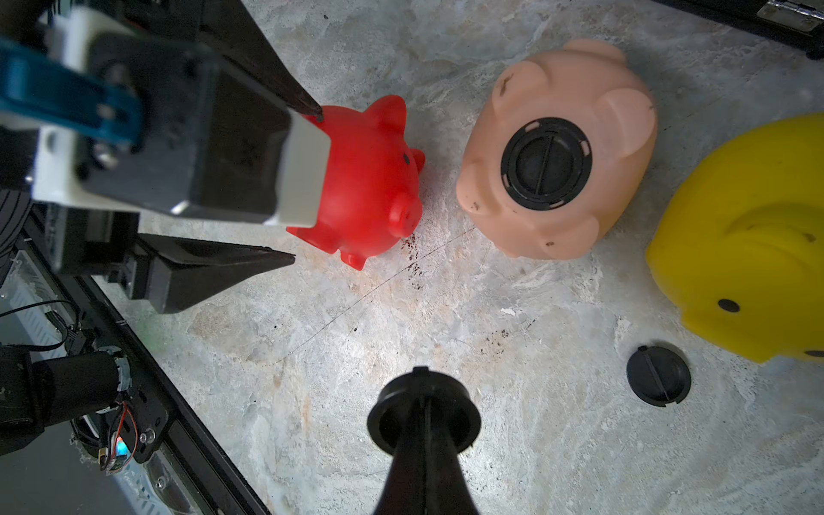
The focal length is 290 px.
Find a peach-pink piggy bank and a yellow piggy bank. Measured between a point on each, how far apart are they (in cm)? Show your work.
Peach-pink piggy bank: pixel (562, 140), depth ≈ 14.8 cm
Yellow piggy bank: pixel (736, 247), depth ≈ 12.9 cm
Difference across the image ≈ 8.6 cm
Depth difference = 14.8 - 12.9 = 1.9 cm
Straight-line distance = sqrt(difference across the image^2 + depth difference^2) = sqrt(8.6^2 + 1.9^2) = 8.8 cm
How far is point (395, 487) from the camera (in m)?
0.06
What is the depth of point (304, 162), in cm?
9.0
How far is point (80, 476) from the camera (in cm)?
35.5
